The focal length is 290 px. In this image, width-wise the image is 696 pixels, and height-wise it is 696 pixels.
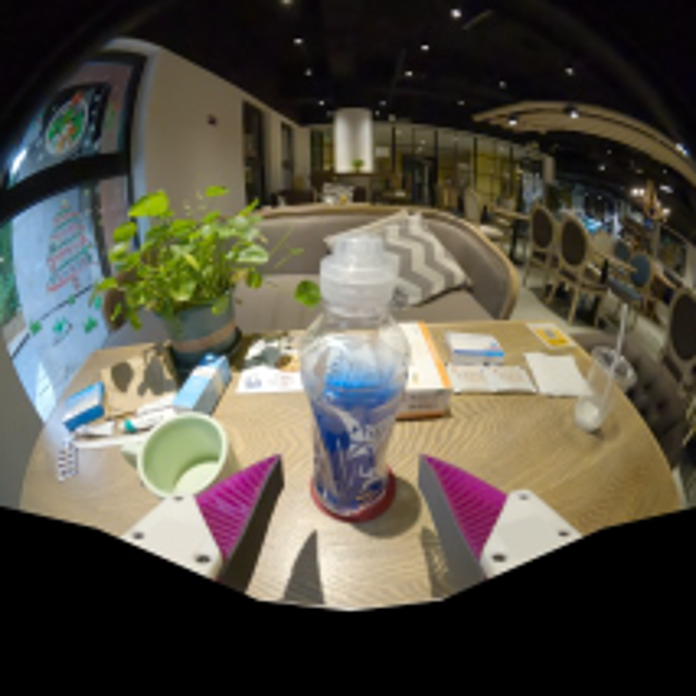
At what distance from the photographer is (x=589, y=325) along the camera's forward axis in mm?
2077

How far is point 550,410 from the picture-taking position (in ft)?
1.132

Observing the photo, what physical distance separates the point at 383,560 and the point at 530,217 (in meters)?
3.292

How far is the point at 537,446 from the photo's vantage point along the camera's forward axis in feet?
0.970

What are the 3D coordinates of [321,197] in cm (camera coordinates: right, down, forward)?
(-36.7, -208.5, 356.4)

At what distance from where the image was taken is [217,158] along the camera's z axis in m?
2.062

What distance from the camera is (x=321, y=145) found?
4828 millimetres

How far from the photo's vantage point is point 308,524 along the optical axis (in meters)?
0.237

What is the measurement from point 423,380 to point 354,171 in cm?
476.2

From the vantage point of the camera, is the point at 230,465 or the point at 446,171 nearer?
the point at 230,465

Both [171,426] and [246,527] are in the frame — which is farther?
[171,426]

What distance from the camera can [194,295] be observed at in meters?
0.368

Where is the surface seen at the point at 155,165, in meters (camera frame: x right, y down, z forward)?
(-1.250, -1.187, 1.199)

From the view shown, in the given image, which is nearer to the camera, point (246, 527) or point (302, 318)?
point (246, 527)

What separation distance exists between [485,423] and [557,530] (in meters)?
0.304

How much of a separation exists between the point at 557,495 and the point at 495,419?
5.64 inches

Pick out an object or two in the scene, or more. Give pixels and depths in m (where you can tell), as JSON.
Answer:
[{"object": "pale green cup", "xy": [181, 452], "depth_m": 0.261}, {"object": "wooden table", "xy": [589, 446]}, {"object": "clear plastic water bottle", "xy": [354, 387]}, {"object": "leafy potted plant", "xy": [187, 263], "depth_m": 0.334}]

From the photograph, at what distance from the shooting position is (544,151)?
3935 mm
